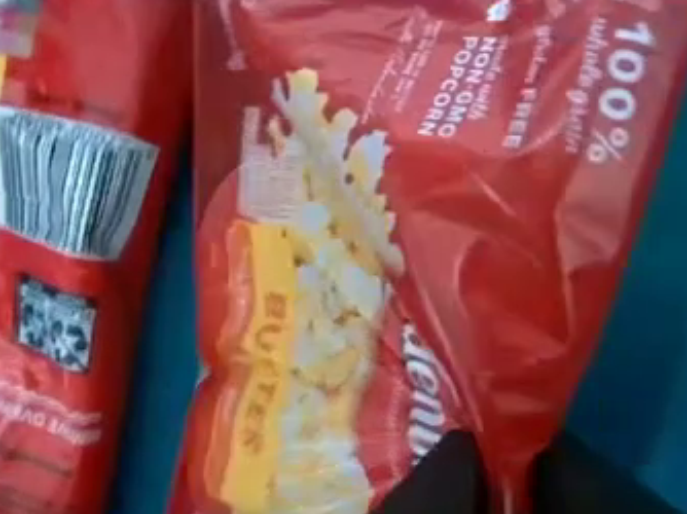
- Quick one: lateral offset from the jaws to the red popcorn bag at (375, 241)?
- Left 0.020 m.
